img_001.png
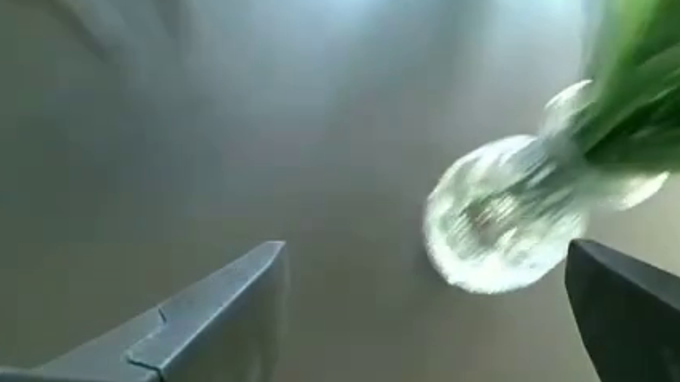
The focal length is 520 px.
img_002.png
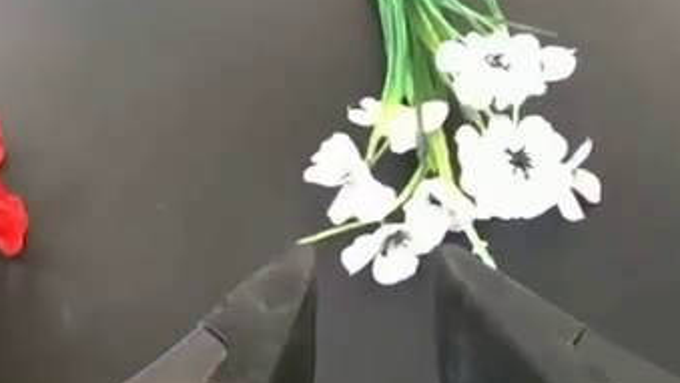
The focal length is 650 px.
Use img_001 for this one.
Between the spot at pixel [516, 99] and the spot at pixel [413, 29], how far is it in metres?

About 0.088 m apart.

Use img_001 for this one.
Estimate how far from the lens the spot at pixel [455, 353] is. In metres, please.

The depth is 0.285 m.

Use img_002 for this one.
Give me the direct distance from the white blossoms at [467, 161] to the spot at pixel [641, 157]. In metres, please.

About 0.089 m apart.

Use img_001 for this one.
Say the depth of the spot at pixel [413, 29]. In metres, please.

I'd estimate 0.363 m.

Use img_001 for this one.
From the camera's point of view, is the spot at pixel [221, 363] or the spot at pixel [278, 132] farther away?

The farther one is the spot at pixel [278, 132].

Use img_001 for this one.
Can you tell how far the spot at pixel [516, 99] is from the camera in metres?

Around 0.356 m.

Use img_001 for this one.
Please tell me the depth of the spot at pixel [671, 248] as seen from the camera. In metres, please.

Estimated at 0.333 m.

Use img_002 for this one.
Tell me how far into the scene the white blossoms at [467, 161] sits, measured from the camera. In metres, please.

Looks like 0.232 m.

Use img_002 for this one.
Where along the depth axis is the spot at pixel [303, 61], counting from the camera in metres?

Somewhere near 0.273 m.

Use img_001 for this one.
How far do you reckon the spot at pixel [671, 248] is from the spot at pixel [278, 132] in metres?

Around 0.272 m, point to point.

